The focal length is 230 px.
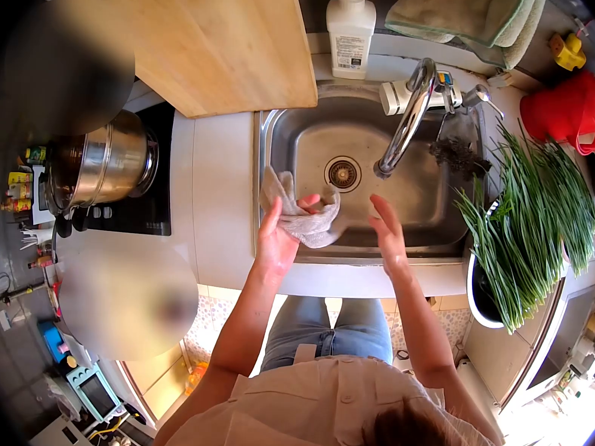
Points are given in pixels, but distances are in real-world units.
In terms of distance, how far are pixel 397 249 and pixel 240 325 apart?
0.881 ft

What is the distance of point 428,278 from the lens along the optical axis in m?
0.479

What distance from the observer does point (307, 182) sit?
2.238 ft

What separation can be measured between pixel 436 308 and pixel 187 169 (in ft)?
4.835

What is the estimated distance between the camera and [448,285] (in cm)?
47.5

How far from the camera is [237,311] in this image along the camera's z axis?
1.084ft

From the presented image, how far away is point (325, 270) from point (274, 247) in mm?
1588

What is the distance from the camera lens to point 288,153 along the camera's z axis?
2.138 ft

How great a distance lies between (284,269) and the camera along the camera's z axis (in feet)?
1.152

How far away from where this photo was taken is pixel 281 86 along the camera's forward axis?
0.392 meters

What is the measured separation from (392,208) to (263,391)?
345mm

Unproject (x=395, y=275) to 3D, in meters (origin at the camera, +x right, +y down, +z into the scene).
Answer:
(0.158, 0.085, 0.344)

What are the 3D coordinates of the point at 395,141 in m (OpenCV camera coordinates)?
(0.113, -0.095, 0.240)

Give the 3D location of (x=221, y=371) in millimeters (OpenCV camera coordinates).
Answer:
(-114, 219, 276)

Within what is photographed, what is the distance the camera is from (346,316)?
62.5cm

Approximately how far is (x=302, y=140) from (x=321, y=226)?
1.301ft

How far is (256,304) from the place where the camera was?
326 mm
